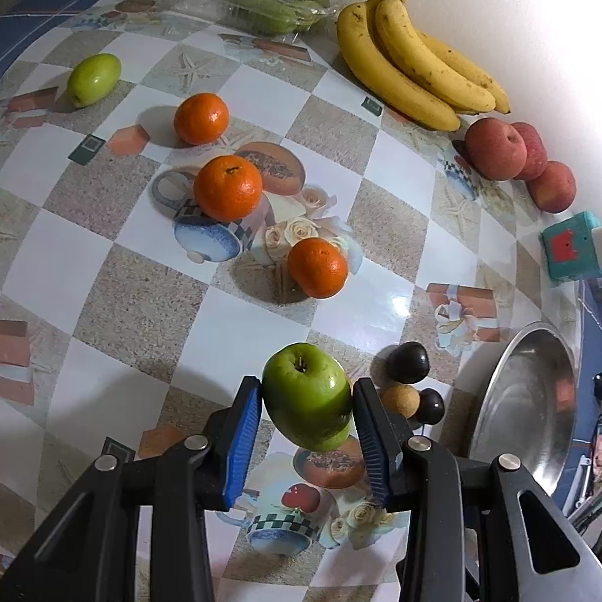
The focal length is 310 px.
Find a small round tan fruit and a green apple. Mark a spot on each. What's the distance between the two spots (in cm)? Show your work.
Small round tan fruit: at (402, 400), depth ≈ 18.0 cm
Green apple: at (305, 386), depth ≈ 10.6 cm
Difference across the image ≈ 6.9 cm
Depth difference = 18.0 − 10.6 = 7.4 cm
Distance = √(difference across the image² + depth difference²) = √(6.9² + 7.4²) = 10.1 cm
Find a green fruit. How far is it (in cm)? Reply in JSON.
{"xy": [93, 79], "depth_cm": 13.3}
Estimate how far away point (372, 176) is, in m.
0.221
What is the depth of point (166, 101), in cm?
17.7
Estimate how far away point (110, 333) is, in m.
0.148
